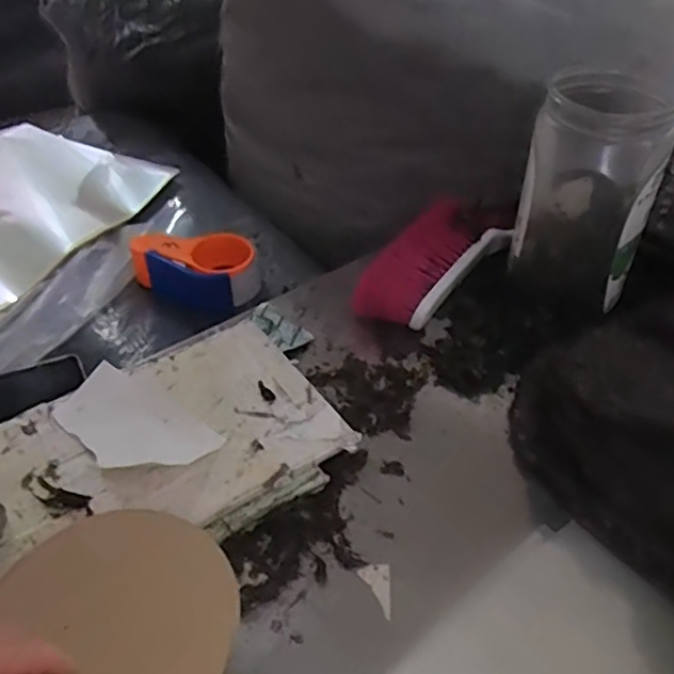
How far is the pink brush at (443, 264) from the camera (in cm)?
69.4
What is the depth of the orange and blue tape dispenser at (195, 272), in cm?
80.8
